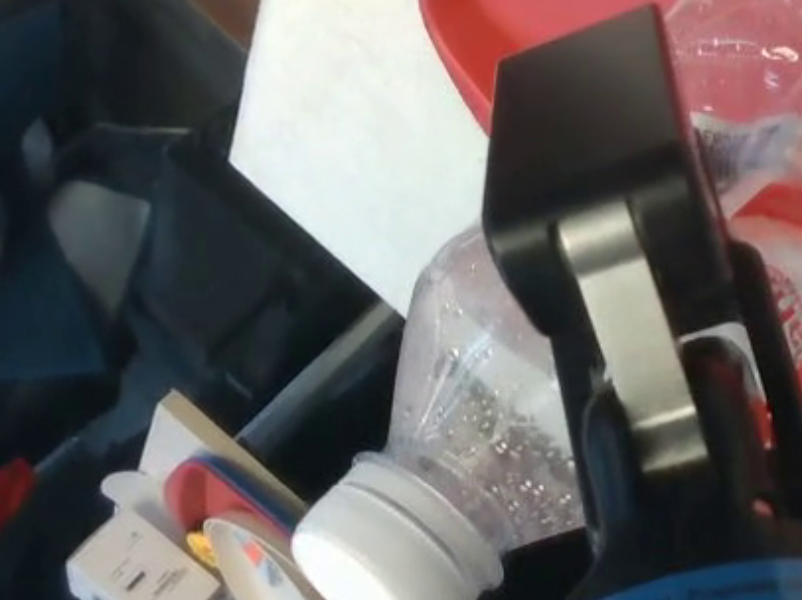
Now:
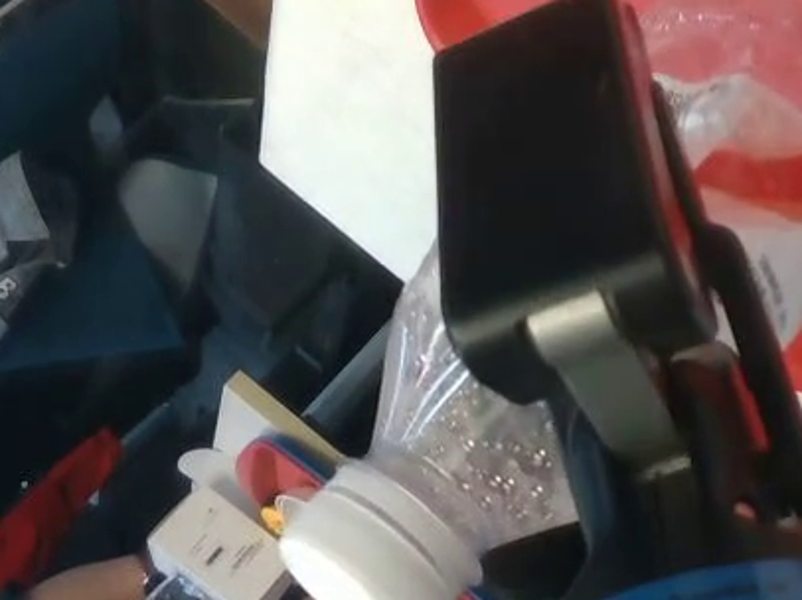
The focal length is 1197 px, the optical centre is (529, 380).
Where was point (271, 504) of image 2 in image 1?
[198, 528]
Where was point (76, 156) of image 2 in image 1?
[6, 174]
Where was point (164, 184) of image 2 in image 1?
[95, 207]
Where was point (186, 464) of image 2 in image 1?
[110, 487]
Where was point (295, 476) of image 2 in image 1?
[226, 499]
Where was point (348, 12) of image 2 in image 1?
[342, 8]
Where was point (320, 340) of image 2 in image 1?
[254, 367]
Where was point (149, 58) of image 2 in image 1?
[84, 81]
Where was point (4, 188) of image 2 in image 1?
out of view
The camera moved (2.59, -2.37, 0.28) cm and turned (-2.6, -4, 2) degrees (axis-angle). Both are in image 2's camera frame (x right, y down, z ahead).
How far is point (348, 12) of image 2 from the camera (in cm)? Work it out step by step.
In image 1: (342, 8)
Lens distortion: small
Corrected for the turn = (342, 8) rotated by (2.6, 4, -2) degrees = (411, -43)
Shift in x = 411 - 348 = 63 px
Pixels from centre = 411 - 529 = -118 px
Depth = (focal length · move right - pixels from centre · move ahead) / shift = (1197 · 2.59 - (-118) · 0.28) / 63 = (3100.23 - (-33.04)) / 63 = 3133.27 / 63 = 49.7 cm
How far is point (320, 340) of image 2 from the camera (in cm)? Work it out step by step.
In image 1: (254, 367)
Lens distortion: small
Corrected for the turn = (254, 367) rotated by (2.6, 4, -2) degrees = (339, 321)
Shift in x = 339 - 320 = 19 px
Pixels from centre = 339 - 529 = -190 px
Depth = (focal length · move right - pixels from centre · move ahead) / shift = (1197 · 2.59 - (-190) · 0.28) / 19 = (3100.23 - (-53.2)) / 19 = 3153.43 / 19 = 166.0 cm
